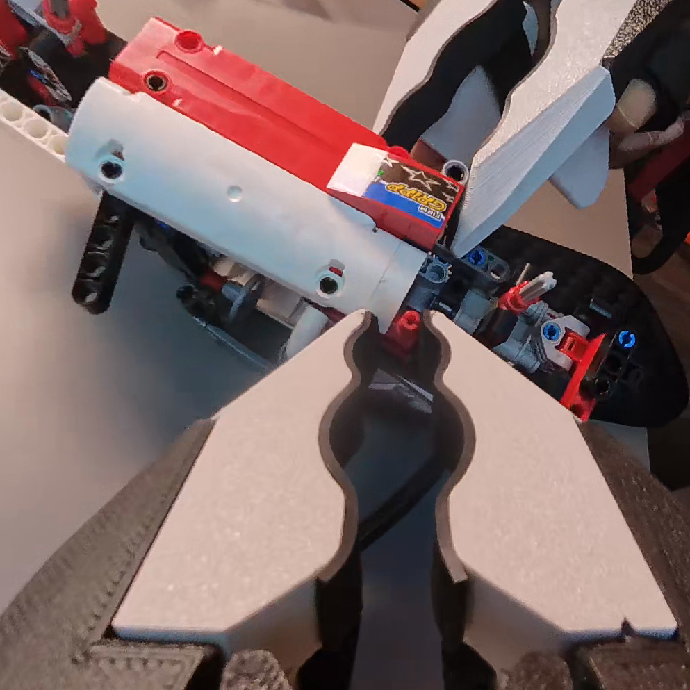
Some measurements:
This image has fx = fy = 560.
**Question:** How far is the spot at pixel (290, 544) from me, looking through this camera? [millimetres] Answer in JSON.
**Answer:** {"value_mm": 74}

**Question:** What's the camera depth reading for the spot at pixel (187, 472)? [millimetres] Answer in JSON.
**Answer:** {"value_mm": 87}

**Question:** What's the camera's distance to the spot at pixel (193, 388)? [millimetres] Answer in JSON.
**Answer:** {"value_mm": 219}

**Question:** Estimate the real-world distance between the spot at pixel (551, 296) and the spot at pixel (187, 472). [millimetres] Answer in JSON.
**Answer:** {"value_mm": 277}

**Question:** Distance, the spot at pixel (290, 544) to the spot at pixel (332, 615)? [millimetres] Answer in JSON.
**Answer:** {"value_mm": 11}

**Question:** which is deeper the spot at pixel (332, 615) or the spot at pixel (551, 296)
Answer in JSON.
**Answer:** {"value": "spot at pixel (551, 296)"}

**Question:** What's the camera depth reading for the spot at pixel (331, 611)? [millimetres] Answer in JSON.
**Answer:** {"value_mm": 71}

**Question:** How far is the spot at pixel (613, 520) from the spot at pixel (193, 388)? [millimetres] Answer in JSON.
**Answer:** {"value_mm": 173}

